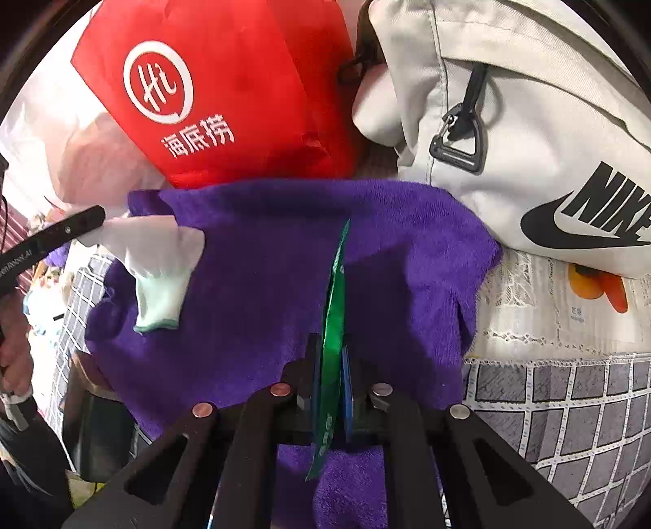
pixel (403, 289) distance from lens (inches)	5.4
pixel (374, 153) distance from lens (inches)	8.4
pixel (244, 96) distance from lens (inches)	4.9
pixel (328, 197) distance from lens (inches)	6.8
